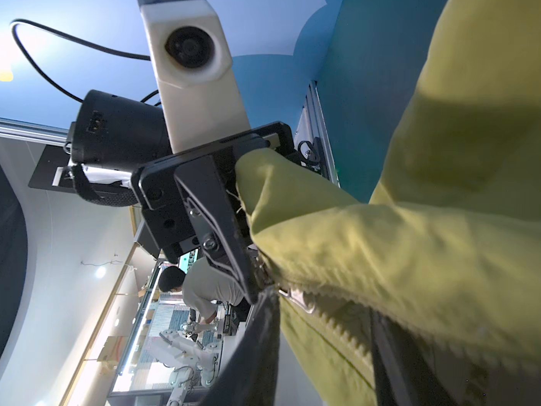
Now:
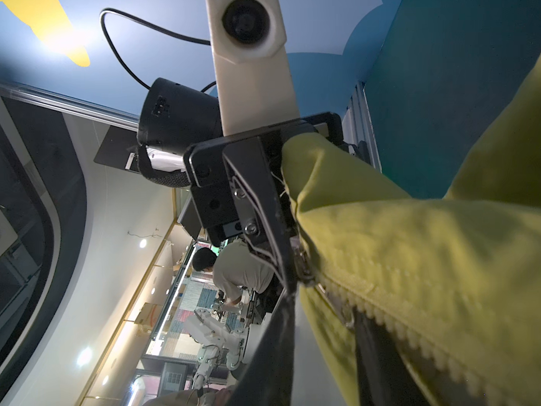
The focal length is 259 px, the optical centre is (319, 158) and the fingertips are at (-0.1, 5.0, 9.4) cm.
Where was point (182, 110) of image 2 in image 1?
[122, 124]
